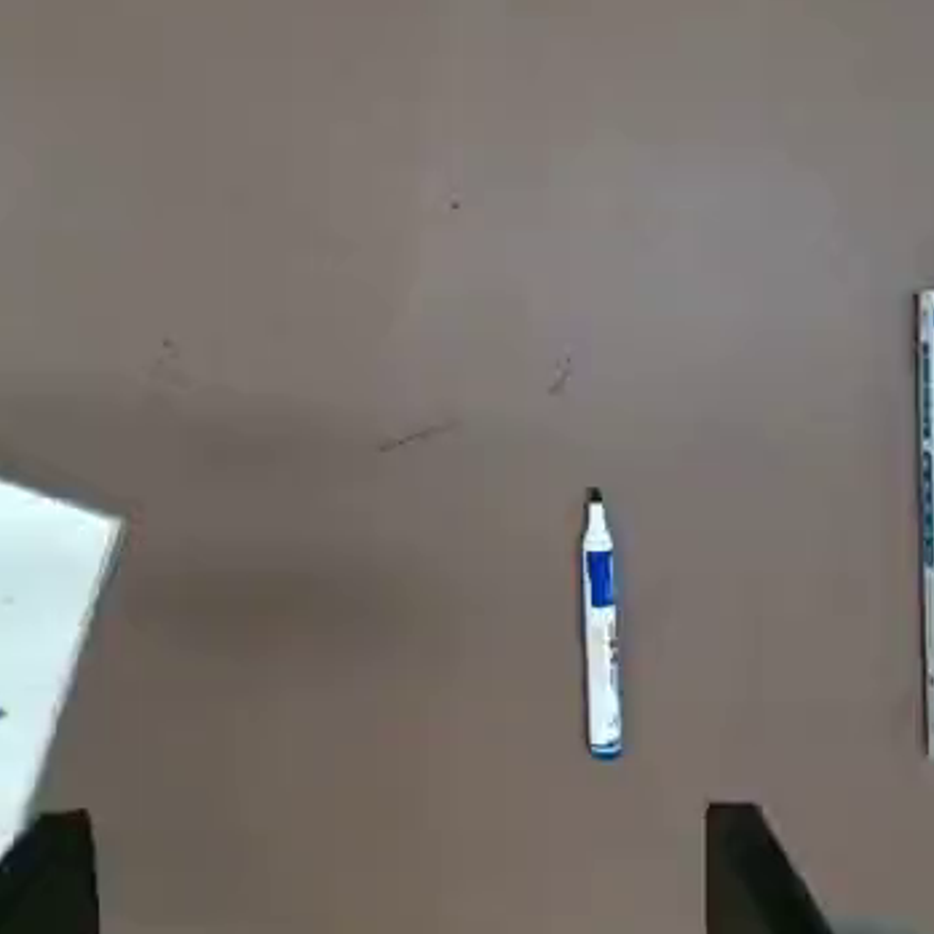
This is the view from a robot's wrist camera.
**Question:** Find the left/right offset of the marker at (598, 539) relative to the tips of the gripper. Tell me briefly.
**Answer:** I'd say 7.2 cm to the right.

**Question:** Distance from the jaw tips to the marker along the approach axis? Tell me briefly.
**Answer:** I'd say 35.3 cm.

